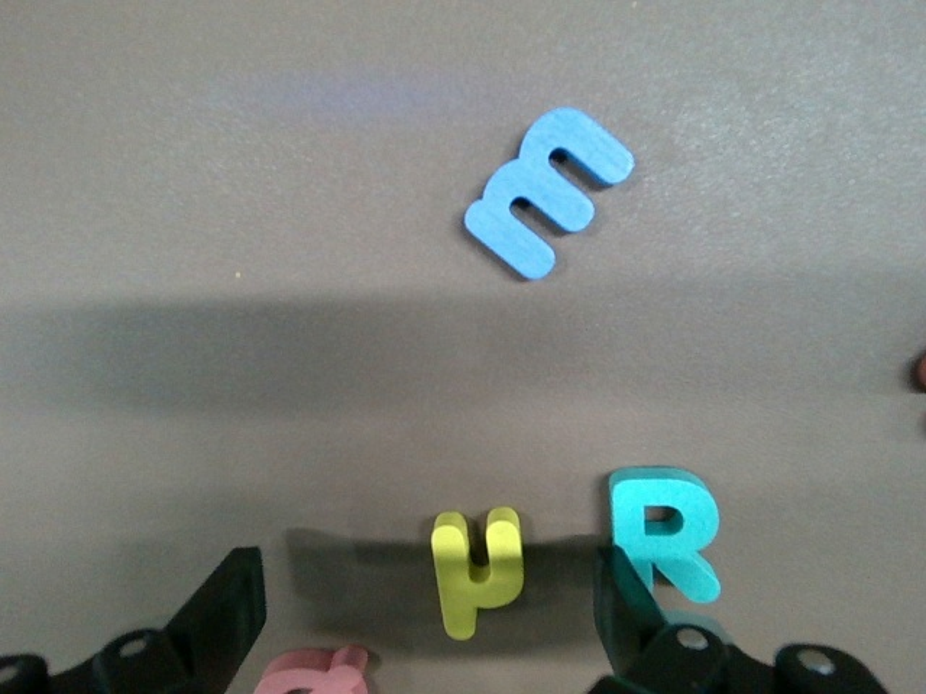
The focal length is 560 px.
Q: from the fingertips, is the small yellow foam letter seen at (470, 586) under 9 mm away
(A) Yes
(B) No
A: B
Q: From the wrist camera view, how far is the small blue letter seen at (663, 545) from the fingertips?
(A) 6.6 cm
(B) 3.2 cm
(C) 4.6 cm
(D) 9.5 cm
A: A
